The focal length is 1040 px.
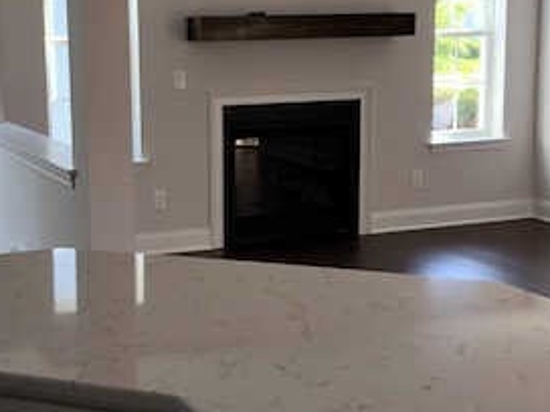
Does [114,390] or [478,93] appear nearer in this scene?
[114,390]

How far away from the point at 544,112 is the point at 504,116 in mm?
279

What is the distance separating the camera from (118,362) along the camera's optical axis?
1686mm

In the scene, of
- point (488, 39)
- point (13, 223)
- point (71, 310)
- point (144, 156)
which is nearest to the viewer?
point (71, 310)

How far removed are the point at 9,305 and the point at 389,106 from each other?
5.14 meters

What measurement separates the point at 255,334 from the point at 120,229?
1966mm

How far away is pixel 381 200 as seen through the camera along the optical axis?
702 centimetres

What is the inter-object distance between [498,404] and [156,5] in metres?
4.91

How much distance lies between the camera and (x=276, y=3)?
6.44 metres

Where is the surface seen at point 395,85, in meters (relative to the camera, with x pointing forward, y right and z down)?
(6.93, 0.79, -0.80)

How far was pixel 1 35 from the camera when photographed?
5.62 m

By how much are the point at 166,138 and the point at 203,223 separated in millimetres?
593

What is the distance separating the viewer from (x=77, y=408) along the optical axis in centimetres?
162

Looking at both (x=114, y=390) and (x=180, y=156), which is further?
(x=180, y=156)

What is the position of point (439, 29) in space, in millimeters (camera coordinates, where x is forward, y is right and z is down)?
(7151, 1112, -1203)

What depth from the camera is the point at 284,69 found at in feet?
21.4

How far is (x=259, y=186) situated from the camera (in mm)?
6608

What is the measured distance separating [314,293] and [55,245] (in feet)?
7.37

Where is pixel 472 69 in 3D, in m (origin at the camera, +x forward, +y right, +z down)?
(7.36, 1.36, -0.95)

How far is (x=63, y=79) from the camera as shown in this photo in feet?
19.9

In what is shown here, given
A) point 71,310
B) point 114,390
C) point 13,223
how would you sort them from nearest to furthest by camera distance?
point 114,390 < point 71,310 < point 13,223

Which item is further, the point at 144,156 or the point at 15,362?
the point at 144,156

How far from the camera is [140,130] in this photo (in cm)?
616
